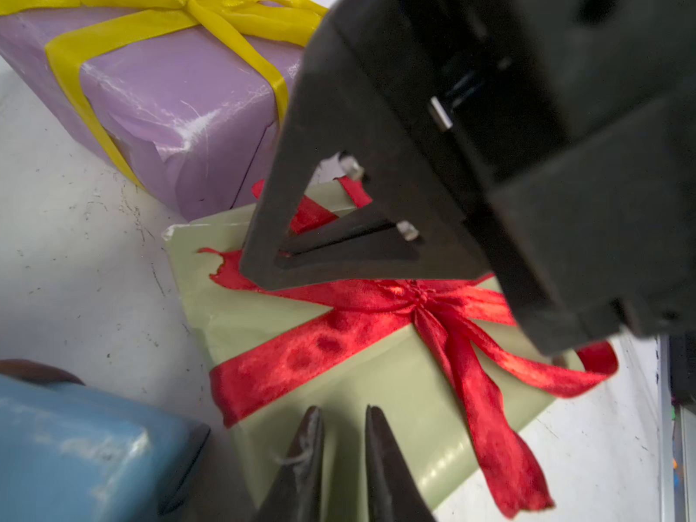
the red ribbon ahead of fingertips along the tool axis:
3.3 cm
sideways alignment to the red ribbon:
Right by 1.0 cm
